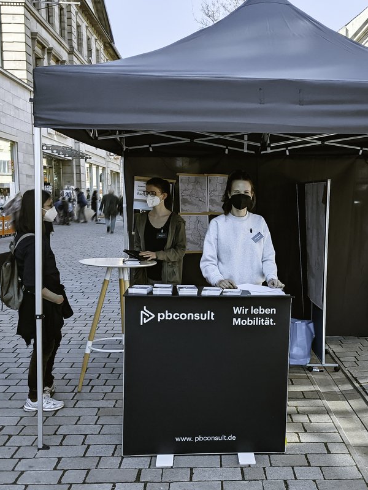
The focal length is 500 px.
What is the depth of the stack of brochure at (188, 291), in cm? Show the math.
Endpoints: (177, 290), (198, 290)
Real size: about 14.3 cm
Apparent size = 198 - 177 = 21 px
Depth = focal length * real size / apparent size = 500 * 14.3 / 21 = 340.5 cm
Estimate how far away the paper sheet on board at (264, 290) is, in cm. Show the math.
Endpoints: (237, 288), (285, 294)
Real size: about 34.0 cm
Apparent size = sqrt((285 - 237)^2 + (294 - 288)^2) = 48 px
Depth = focal length * real size / apparent size = 500 * 34.0 / 48 = 354.2 cm
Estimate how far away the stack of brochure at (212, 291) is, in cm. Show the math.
Endpoints: (201, 291), (222, 291)
Real size: about 14.2 cm
Apparent size = 222 - 201 = 21 px
Depth = focal length * real size / apparent size = 500 * 14.2 / 21 = 338.1 cm
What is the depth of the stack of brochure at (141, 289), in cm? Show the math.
Endpoints: (127, 290), (152, 290)
Real size: about 16.6 cm
Apparent size = 152 - 127 = 25 px
Depth = focal length * real size / apparent size = 500 * 16.6 / 25 = 332.0 cm
